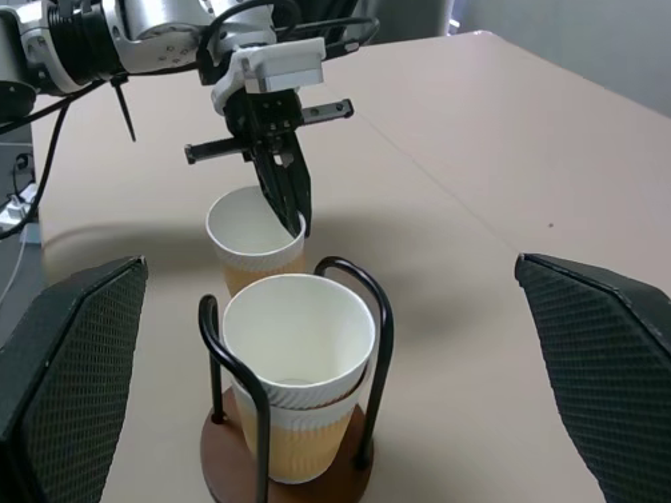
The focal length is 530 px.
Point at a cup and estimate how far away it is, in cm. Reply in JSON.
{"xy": [300, 330], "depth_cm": 28.1}
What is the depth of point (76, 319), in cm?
7.2
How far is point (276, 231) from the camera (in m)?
0.382
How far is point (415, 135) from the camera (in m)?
0.622
